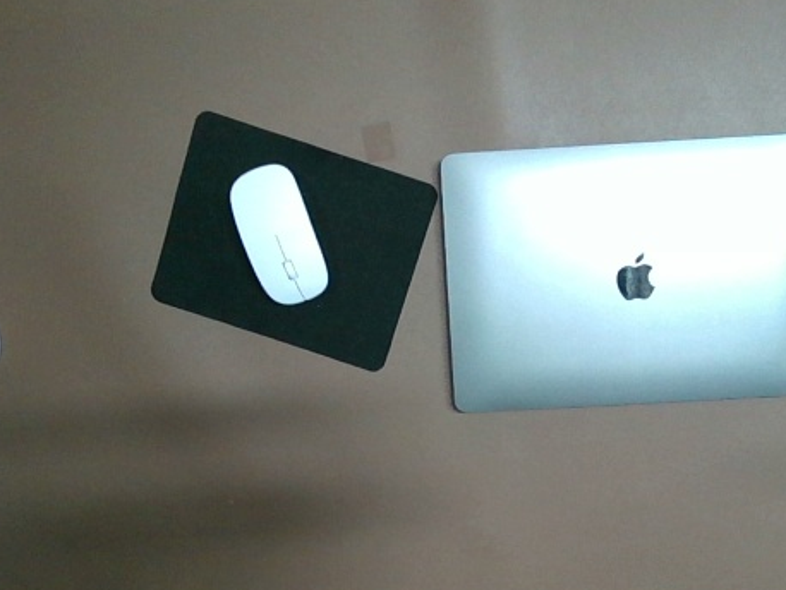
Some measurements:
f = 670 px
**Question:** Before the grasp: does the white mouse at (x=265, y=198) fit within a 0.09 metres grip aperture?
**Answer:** Yes

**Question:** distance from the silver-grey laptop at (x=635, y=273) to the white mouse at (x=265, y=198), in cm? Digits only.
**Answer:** 30.4

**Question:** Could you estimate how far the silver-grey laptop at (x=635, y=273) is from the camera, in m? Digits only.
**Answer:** 0.540

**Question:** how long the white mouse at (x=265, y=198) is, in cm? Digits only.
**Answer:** 10.9

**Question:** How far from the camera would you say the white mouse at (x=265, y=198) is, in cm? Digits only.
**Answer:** 52.6

